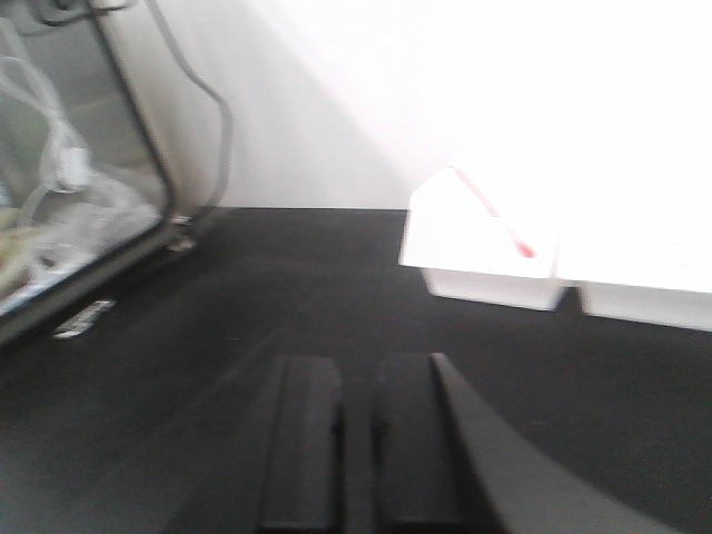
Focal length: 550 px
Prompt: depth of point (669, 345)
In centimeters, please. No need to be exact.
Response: Around 43 cm.

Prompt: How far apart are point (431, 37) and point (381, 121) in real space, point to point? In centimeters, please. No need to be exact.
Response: Around 14 cm.

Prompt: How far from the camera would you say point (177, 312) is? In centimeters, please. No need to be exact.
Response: Around 74 cm.

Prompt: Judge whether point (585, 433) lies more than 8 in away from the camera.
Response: Yes.

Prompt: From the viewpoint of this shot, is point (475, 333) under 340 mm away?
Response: No.

